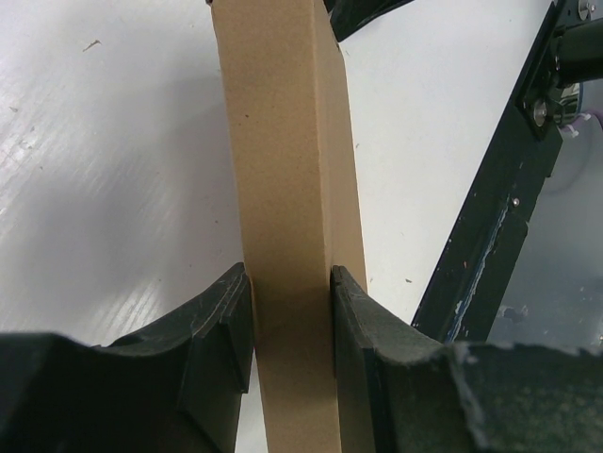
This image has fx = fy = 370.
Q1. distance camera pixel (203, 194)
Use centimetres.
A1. Close to 20.4 centimetres.

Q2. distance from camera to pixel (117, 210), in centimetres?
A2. Depth: 17.9 centimetres.

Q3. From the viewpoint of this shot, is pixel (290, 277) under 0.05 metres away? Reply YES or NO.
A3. NO

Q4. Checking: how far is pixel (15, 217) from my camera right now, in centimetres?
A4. About 15.6 centimetres from the camera.

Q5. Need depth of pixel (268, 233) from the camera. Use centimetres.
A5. 12.2 centimetres from the camera.

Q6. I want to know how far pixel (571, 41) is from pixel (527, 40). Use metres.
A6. Around 0.052 metres, point to point.

